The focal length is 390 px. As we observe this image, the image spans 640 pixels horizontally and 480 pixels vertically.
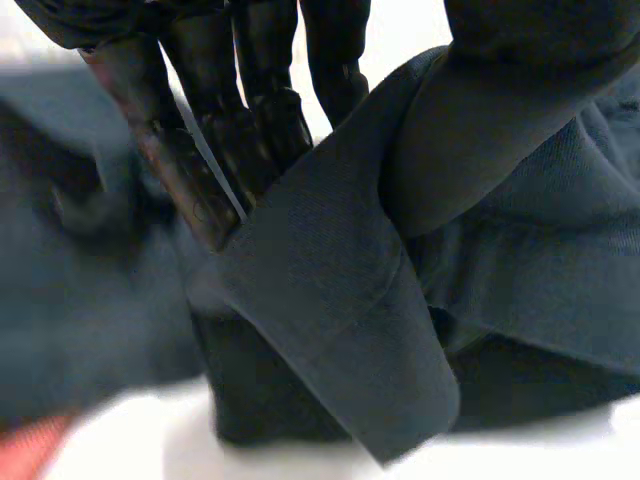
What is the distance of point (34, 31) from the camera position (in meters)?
0.541
